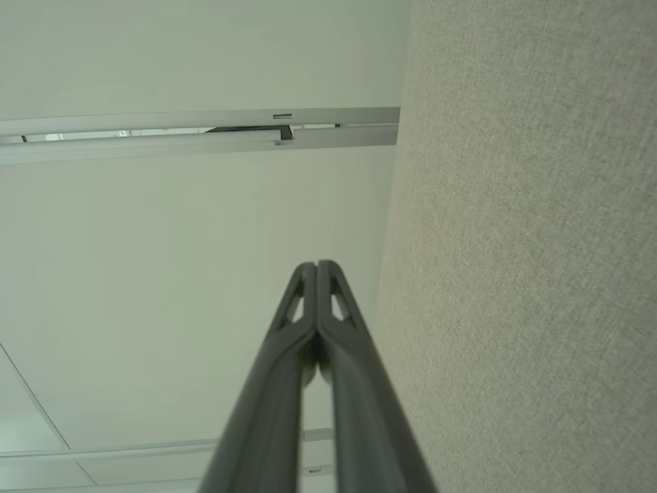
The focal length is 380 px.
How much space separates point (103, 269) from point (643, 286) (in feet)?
2.94

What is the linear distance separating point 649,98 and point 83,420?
133.9cm

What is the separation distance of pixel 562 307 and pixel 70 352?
106.5 centimetres

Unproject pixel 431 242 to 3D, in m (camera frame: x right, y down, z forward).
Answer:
(0.089, -0.004, 0.336)

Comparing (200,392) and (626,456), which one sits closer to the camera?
(626,456)

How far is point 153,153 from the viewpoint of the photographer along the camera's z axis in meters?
0.69

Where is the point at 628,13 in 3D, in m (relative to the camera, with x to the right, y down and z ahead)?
(0.115, -0.090, 0.145)

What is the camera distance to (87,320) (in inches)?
33.66

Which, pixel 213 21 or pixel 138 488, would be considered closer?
pixel 213 21

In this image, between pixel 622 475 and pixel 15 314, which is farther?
pixel 15 314

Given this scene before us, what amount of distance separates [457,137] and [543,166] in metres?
0.10

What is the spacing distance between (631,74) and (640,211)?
5.3cm

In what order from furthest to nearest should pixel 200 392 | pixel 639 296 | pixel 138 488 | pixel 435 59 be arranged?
1. pixel 138 488
2. pixel 200 392
3. pixel 435 59
4. pixel 639 296

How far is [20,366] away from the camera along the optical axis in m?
0.90

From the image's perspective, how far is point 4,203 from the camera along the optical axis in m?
0.69

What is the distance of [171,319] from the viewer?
0.90m

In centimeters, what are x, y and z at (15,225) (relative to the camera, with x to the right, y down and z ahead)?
(-63.7, -4.3, 71.2)

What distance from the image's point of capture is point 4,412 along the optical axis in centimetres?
96.5

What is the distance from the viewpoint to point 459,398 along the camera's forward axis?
29.0 centimetres

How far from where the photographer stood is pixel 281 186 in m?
0.77

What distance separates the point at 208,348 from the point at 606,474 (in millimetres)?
920

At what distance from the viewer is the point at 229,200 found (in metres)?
0.77

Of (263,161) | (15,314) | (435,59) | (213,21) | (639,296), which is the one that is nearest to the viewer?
(639,296)
